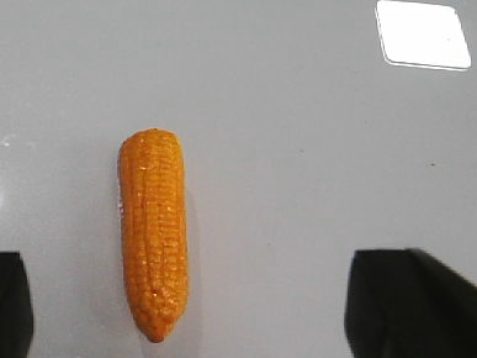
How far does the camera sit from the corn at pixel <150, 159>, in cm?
38.5 centimetres or so.
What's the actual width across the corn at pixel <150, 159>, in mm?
Looks like 39 millimetres.
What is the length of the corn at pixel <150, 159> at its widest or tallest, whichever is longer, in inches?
5.2 inches, roughly.
